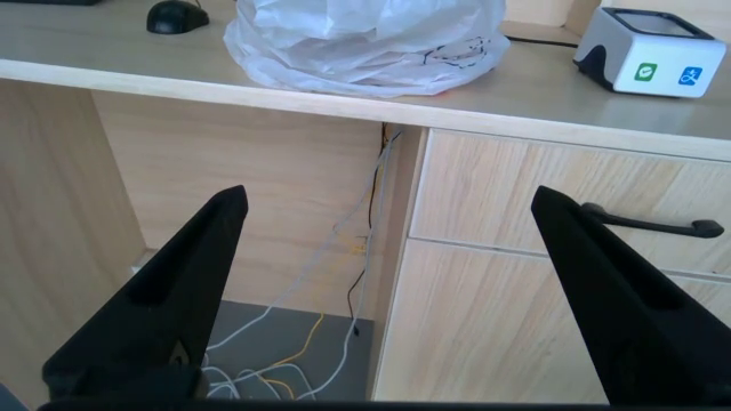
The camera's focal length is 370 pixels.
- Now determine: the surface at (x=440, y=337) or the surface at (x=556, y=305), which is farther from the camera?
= surface at (x=440, y=337)
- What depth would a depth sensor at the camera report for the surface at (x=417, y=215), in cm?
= 36.2
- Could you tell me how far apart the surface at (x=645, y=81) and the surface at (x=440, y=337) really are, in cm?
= 36.1
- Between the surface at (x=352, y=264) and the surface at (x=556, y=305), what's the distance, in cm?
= 72.0
